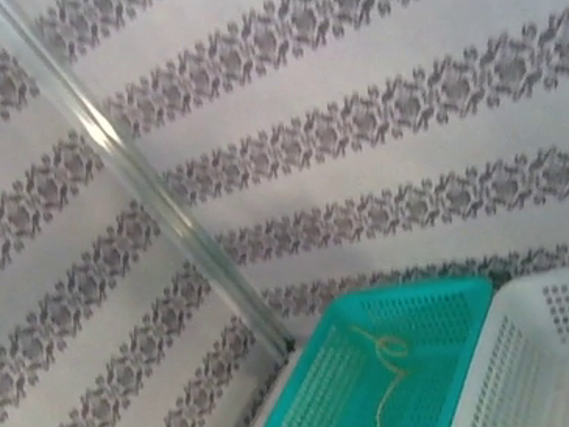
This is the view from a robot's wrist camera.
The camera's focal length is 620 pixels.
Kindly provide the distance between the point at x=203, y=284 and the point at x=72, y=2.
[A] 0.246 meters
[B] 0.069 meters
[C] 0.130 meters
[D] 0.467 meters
[D] 0.467 meters
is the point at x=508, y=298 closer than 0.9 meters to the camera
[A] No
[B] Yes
[B] Yes
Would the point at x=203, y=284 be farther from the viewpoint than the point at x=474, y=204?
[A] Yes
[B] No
[A] Yes
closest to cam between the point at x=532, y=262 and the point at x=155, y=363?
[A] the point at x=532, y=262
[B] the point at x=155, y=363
[A] the point at x=532, y=262
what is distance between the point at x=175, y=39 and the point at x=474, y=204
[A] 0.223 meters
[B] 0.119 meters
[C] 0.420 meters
[C] 0.420 meters
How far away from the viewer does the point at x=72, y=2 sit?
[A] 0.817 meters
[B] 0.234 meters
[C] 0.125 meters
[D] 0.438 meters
[A] 0.817 meters
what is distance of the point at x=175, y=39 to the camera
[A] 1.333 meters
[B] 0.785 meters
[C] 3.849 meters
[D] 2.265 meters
[B] 0.785 meters
